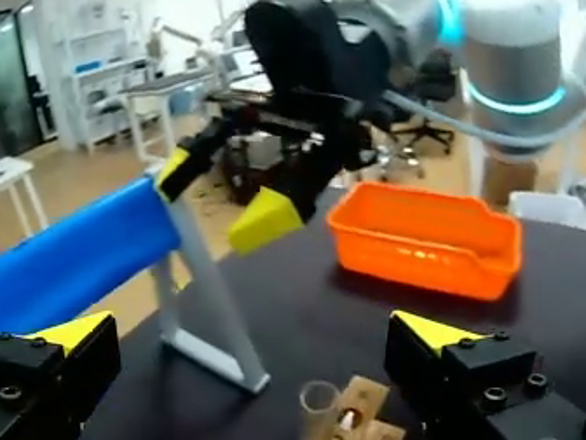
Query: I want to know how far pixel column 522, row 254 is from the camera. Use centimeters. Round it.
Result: Depth: 56 centimeters.
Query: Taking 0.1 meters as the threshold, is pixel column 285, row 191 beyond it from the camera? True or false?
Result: True
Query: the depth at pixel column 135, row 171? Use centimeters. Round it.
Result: It's roughly 323 centimeters from the lens.
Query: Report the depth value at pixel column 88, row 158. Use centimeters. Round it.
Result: 382 centimeters from the camera.
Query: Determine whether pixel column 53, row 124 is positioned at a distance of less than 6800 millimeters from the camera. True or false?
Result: True
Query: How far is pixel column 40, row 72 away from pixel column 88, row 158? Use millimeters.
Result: Around 2191 millimeters, point to point.
